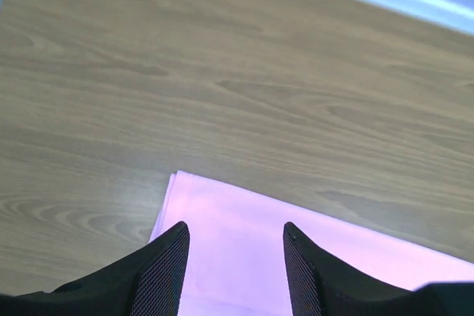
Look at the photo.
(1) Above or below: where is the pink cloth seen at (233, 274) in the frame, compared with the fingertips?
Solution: below
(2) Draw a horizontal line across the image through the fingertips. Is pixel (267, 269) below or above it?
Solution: below
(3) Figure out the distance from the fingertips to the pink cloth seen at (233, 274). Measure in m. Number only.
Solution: 0.171
